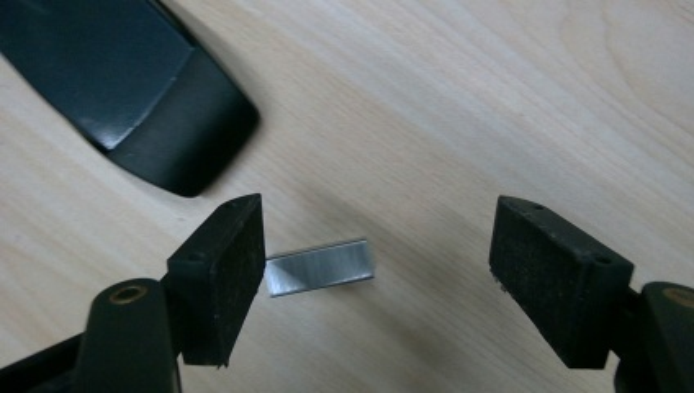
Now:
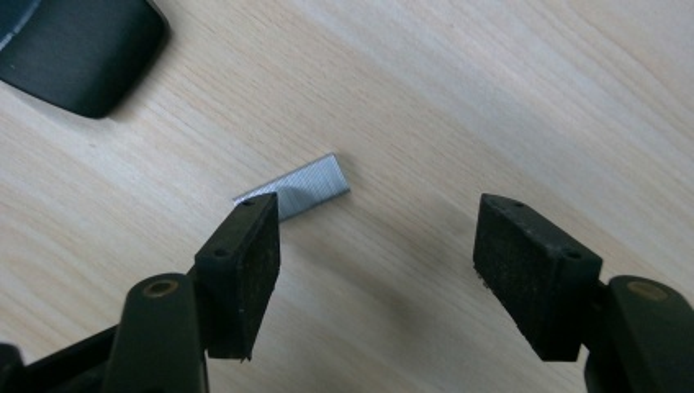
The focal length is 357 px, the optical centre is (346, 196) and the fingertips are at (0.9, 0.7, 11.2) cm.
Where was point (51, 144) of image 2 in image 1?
[144, 218]
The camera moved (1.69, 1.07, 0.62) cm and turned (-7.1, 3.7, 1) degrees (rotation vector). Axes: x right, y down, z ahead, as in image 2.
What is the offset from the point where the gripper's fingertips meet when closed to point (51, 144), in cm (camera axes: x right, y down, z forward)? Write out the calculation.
In image 1: (144, 218)
Lens distortion: small
Corrected for the turn = (144, 218) rotated by (7.1, -3.7, -1) degrees = (113, 178)
Disparity in x = 113 - 51 = 62 px
Pixels from centre = 113 - 346 = -233 px
Depth = (focal length × move right - pixels from centre × move ahead) / disparity = (357 × 1.69 - (-233) × 0.62) / 62 = (603.33 - (-144.46)) / 62 = 747.79 / 62 = 12.1 cm
Right of the camera = (x - centre x) × depth / focal length = (51 - 346) × 12.1 / 357 = -10.0 cm
Down from the camera = (y - centre y) × depth / focal length = (144 - 196) × 12.1 / 357 = -1.8 cm
Offset = (right, down, depth) - fingertips = (-10.0, -1.8, 12.1) - (0.9, 0.7, 11.2) = (-10.9, -2.5, 0.9) cm
Between the fingers? no
